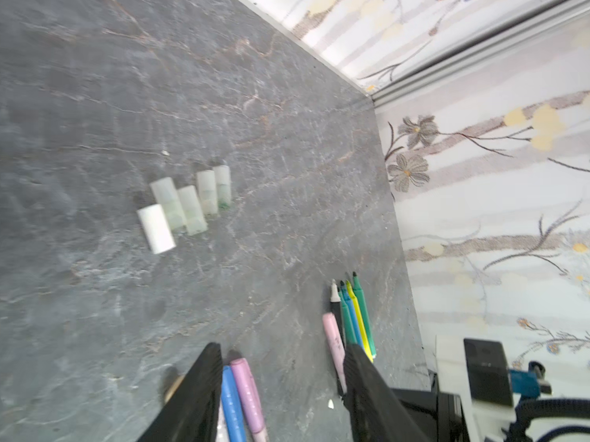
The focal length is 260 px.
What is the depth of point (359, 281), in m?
0.44
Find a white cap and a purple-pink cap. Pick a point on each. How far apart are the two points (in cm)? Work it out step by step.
White cap: pixel (155, 225), depth ≈ 18.2 cm
Purple-pink cap: pixel (241, 370), depth ≈ 21.6 cm
Offset in the image plane ≈ 12.6 cm
Depth offset = 21.6 - 18.2 = 3.4 cm
Distance = √(offset in the image plane² + depth offset²) = √(12.6² + 3.4²) = 13.1 cm
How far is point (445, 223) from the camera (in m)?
0.68
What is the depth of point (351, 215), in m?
0.46
